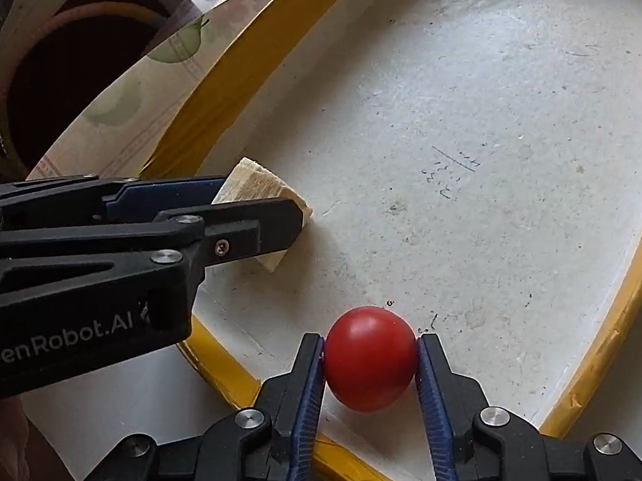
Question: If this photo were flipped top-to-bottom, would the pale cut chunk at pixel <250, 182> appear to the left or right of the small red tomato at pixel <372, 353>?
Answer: Left.

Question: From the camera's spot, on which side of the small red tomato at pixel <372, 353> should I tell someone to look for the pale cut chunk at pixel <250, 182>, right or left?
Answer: Left.

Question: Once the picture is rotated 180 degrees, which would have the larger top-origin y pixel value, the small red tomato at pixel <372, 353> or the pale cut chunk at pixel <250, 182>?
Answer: The pale cut chunk.

